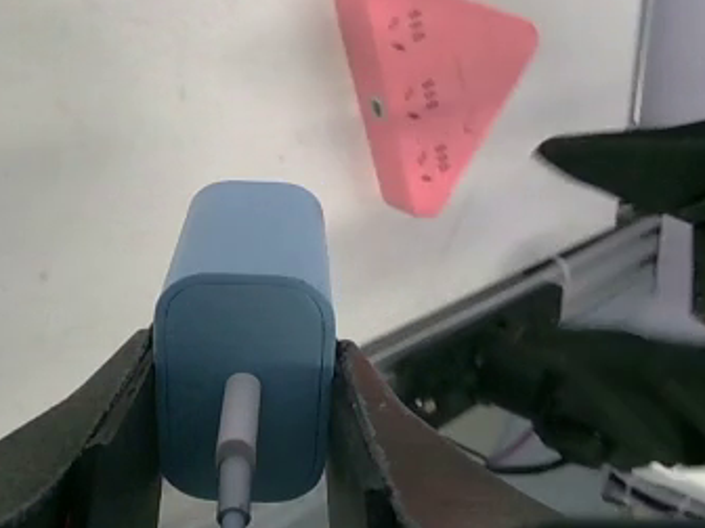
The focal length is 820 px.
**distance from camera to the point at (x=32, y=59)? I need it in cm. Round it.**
33

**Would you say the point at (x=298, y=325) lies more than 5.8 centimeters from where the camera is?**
Yes

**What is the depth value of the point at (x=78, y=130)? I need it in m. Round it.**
0.36

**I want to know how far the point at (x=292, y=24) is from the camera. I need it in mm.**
430

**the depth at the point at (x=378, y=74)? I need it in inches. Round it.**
18

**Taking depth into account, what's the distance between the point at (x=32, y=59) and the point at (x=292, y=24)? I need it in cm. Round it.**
15

